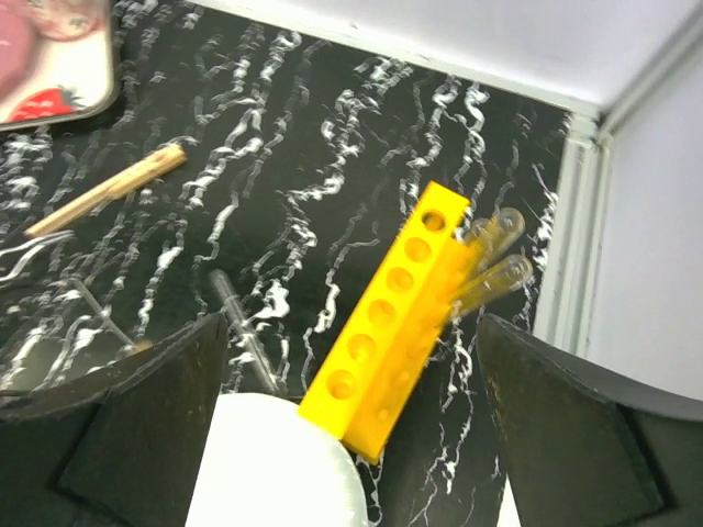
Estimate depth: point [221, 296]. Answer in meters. Around 0.436 meters.
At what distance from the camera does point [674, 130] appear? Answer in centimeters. Around 45.0 centimeters.
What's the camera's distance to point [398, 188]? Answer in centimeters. Around 48.9 centimeters.
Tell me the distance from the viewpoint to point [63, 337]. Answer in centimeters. Around 41.6 centimeters.
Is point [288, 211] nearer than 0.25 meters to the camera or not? No.
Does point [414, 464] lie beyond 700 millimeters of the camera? No.
